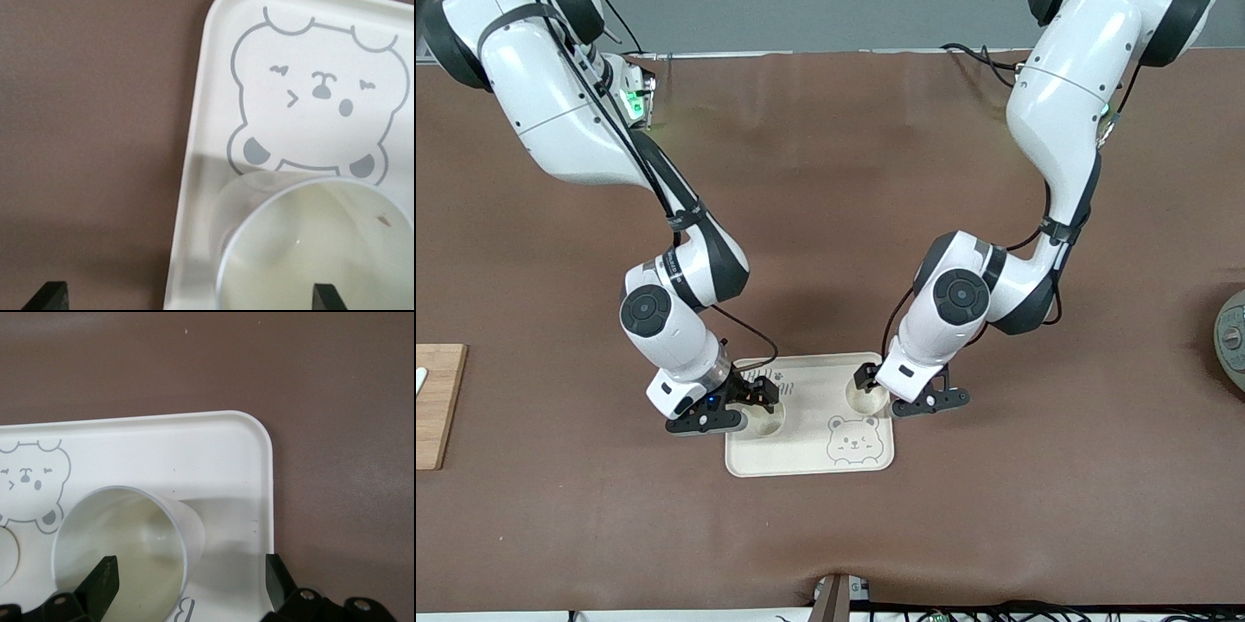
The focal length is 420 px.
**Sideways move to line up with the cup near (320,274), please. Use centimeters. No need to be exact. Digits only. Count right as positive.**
6

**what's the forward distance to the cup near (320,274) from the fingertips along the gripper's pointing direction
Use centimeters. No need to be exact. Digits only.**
5

